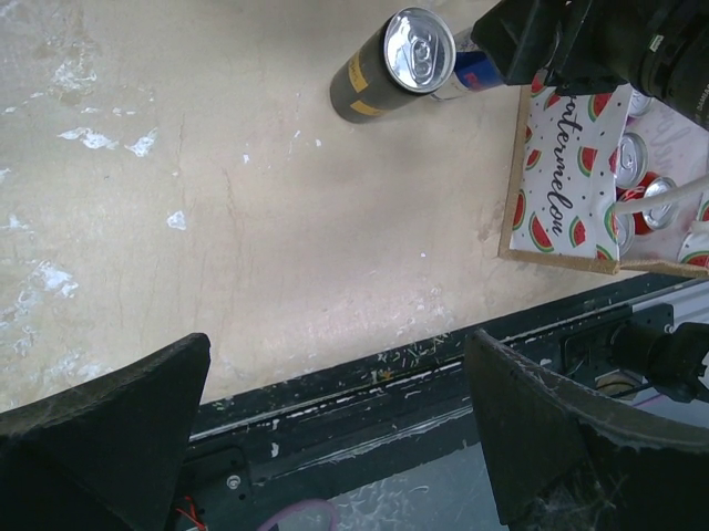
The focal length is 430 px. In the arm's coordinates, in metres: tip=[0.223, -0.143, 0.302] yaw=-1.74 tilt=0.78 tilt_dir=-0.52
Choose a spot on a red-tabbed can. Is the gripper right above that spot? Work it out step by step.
Red-tabbed can: at (658, 218)
Spot straight below the gripper: (251, 264)
Error right in the picture ≈ 0.389 m
Error up in the picture ≈ 0.049 m
Picture right, in the arm's axes = (cos(yaw), sin(yaw)) = (cos(-1.74), sin(-1.74)) = (-0.168, -0.986)
Picture up, in the arm's axes = (-sin(yaw), cos(yaw)) = (0.986, -0.168)
Move = error right * picture right + error up * picture up = 0.389 * (-0.168, -0.986) + 0.049 * (0.986, -0.168) = (-0.017, -0.392) m
Target = tip + move = (0.223, -0.143) + (-0.017, -0.392) = (0.206, -0.535) m
Length of the move = sqrt((-0.017)^2 + (-0.392)^2) = 0.392 m
Lined up (within 0.02 m)? 0.392 >= 0.02, so no
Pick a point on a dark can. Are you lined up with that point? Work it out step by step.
Dark can: at (404, 63)
Spot straight below the gripper: (251, 264)
Error right in the picture ≈ 0.088 m
Error up in the picture ≈ 0.148 m
Picture right, in the arm's axes = (cos(yaw), sin(yaw)) = (cos(-1.74), sin(-1.74)) = (-0.168, -0.986)
Picture up, in the arm's axes = (-sin(yaw), cos(yaw)) = (0.986, -0.168)
Move = error right * picture right + error up * picture up = 0.088 * (-0.168, -0.986) + 0.148 * (0.986, -0.168) = (0.131, -0.112) m
Target = tip + move = (0.223, -0.143) + (0.131, -0.112) = (0.354, -0.255) m
Length of the move = sqrt(0.131^2 + (-0.112)^2) = 0.172 m
Lined up (within 0.02 m)? 0.172 >= 0.02, so no
